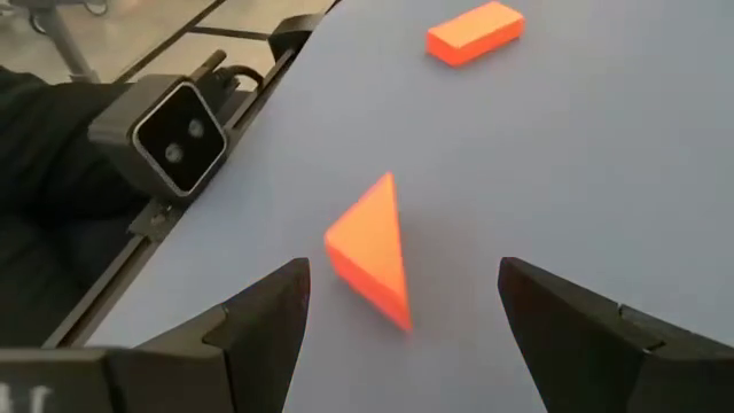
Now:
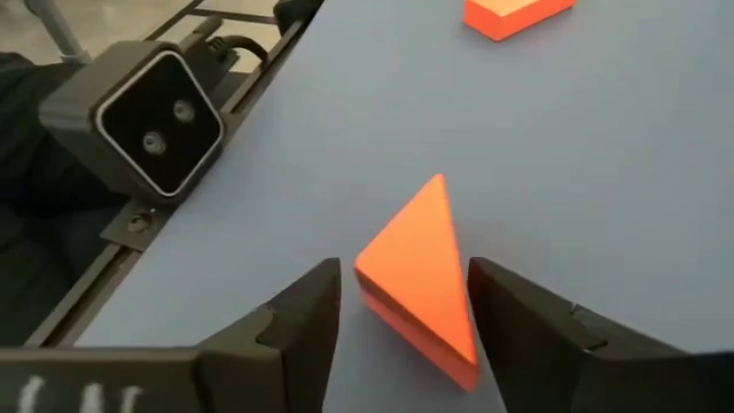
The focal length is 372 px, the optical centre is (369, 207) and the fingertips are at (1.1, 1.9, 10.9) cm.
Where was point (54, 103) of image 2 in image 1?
[100, 124]
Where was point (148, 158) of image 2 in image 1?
[169, 165]
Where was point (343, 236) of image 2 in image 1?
[317, 225]
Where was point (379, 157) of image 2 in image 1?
[350, 161]
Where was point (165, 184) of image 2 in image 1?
[181, 186]
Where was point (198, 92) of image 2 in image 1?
[207, 113]
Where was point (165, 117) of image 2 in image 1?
[182, 133]
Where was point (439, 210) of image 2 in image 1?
[388, 200]
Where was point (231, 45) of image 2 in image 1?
[232, 73]
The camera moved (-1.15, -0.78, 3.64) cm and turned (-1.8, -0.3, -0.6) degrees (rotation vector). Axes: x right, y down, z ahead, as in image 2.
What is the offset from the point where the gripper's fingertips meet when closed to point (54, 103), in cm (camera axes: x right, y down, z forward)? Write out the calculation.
In image 1: (100, 124)
Lens distortion: small
Corrected for the turn = (100, 124) rotated by (1.8, 0.3, 0.6) degrees = (102, 109)
Parallax in x = 102 − 54 = 48 px
Pixels from centre = 102 − 369 = -267 px
Depth = (focal length × move right − pixels from centre × move ahead) / parallax = (372 × (-1.15) − (-267) × 3.64) / 48 = (-427.8 − (-971.88)) / 48 = 544.08 / 48 = 11.3 cm
Right of the camera = (x − centre x) × depth / focal length = (54 − 369) × 11.3 / 372 = -9.6 cm
Down from the camera = (y − centre y) × depth / focal length = (103 − 207) × 11.3 / 372 = -3.2 cm
From the fingertips = (right, down, depth) − fingertips = (-9.6, -3.2, 11.3) − (1.1, 1.9, 10.9) = (-10.7, -5.1, 0.4) cm
Would the fingertips close on that exact spot? no
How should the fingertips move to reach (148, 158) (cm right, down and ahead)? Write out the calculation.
In image 1: (169, 165)
Lens distortion: small
Corrected for the turn = (169, 165) rotated by (1.8, 0.3, 0.6) degrees = (171, 151)
Parallax in x = 171 − 148 = 23 px
Pixels from centre = 171 − 369 = -198 px
Depth = (focal length × move right − pixels from centre × move ahead) / parallax = (372 × (-1.15) − (-198) × 3.64) / 23 = (-427.8 − (-720.72)) / 23 = 292.92 / 23 = 12.7 cm
Right of the camera = (x − centre x) × depth / focal length = (148 − 369) × 12.7 / 372 = -7.5 cm
Down from the camera = (y − centre y) × depth / focal length = (158 − 207) × 12.7 / 372 = -1.7 cm
From the fingertips = (right, down, depth) − fingertips = (-7.5, -1.7, 12.7) − (1.1, 1.9, 10.9) = (-8.6, -3.6, 1.8) cm
Would the fingertips close on that exact spot? no
